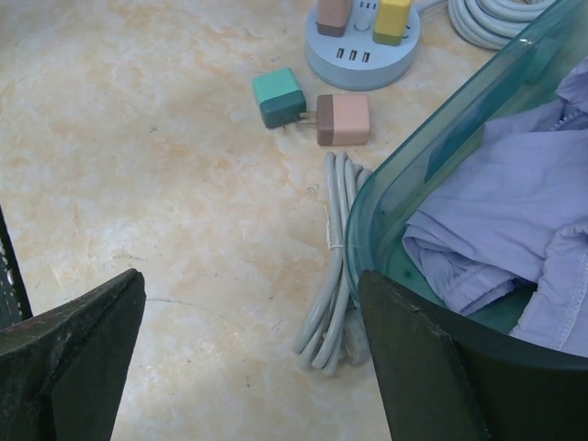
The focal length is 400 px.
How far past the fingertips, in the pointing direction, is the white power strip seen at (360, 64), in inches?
10.3
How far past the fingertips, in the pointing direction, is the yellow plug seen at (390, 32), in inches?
10.8
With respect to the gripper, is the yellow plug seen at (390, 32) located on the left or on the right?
right
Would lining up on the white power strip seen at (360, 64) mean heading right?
Yes
